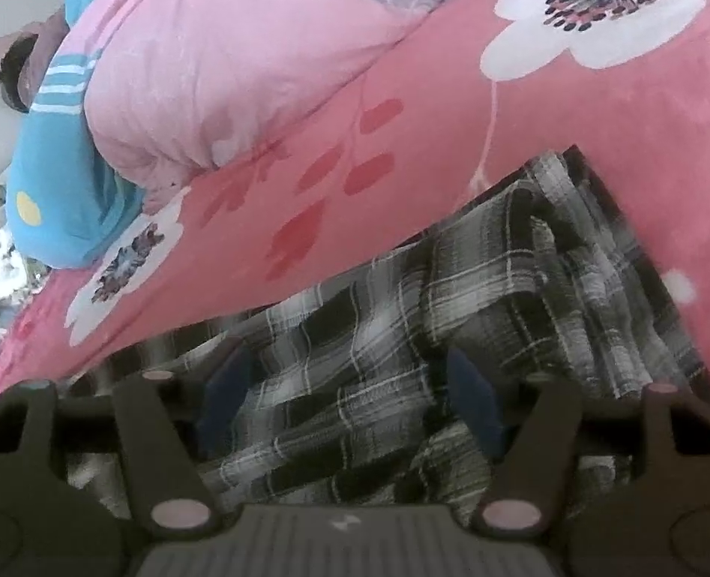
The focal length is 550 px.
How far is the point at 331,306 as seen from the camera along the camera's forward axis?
9.88 inches

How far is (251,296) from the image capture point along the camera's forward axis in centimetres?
39.2

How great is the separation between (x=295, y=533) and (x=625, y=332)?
136 mm

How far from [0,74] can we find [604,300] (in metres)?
1.584

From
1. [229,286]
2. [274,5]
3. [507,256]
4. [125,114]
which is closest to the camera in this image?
[507,256]

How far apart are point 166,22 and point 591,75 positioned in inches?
18.19

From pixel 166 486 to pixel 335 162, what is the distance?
0.423 metres

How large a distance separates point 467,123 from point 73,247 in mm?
611

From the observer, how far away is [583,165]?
9.33 inches

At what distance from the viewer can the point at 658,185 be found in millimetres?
205

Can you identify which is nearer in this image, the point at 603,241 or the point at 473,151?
the point at 603,241

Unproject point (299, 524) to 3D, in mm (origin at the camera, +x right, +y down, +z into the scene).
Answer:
(-6, 27, 59)

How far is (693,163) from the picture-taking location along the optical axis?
0.647 feet

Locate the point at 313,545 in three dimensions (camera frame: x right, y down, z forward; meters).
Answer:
(-0.004, 0.028, 0.056)

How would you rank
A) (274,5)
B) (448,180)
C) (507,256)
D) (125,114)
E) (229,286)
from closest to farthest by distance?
(507,256) → (448,180) → (229,286) → (274,5) → (125,114)

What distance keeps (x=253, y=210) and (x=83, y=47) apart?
0.332 meters

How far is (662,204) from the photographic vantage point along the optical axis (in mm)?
198

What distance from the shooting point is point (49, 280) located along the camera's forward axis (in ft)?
2.937

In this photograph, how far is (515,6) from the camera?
43.3 centimetres

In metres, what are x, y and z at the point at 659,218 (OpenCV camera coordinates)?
(0.118, -0.024, 0.194)

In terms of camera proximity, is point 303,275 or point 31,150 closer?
point 303,275

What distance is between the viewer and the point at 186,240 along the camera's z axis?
22.88 inches
